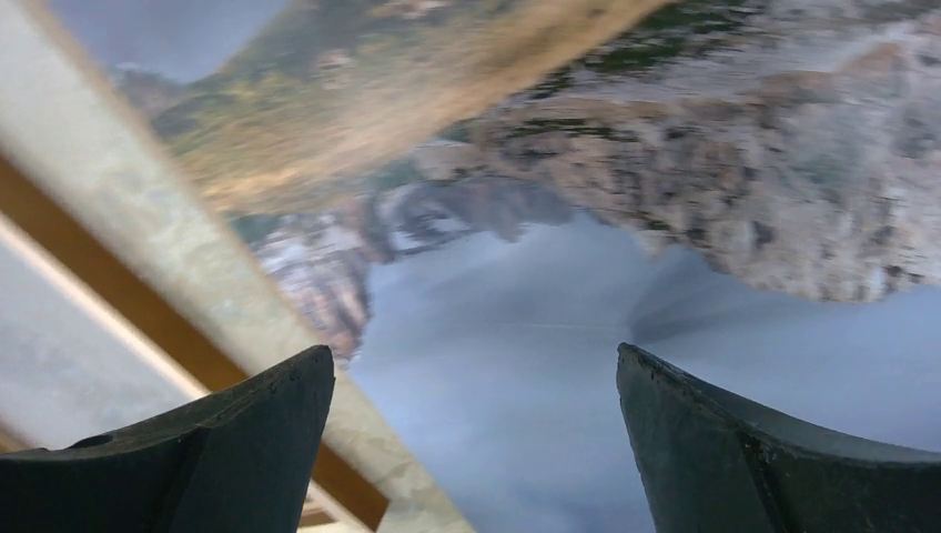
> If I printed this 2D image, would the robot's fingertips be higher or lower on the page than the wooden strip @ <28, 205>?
Lower.
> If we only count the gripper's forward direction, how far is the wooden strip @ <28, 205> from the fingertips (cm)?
7.2 centimetres.
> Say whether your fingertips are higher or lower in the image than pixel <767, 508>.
Higher.
